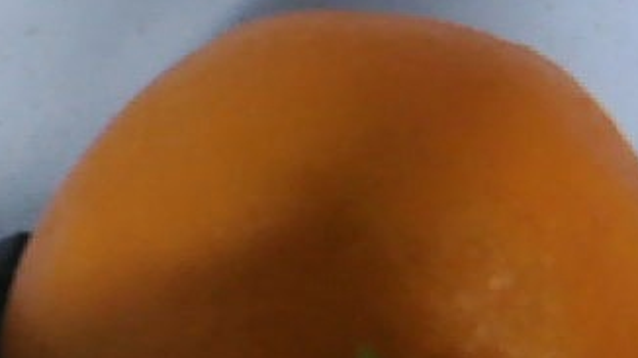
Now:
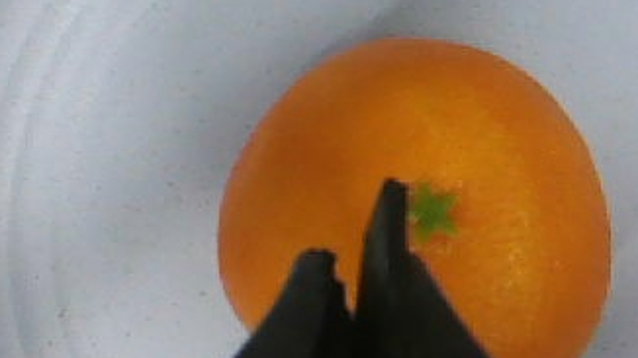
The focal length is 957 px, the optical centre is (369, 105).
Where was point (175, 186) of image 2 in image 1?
out of view
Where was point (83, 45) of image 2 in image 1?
out of view
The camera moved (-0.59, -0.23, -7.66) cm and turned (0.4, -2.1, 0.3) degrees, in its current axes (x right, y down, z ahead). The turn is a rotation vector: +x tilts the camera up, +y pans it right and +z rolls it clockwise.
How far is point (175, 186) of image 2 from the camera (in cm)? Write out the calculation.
In image 1: out of view, so can't triangulate
Estimated depth ≈ 22.7 cm
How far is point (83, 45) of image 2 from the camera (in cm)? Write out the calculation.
In image 1: out of view, so can't triangulate
Estimated depth ≈ 22.5 cm
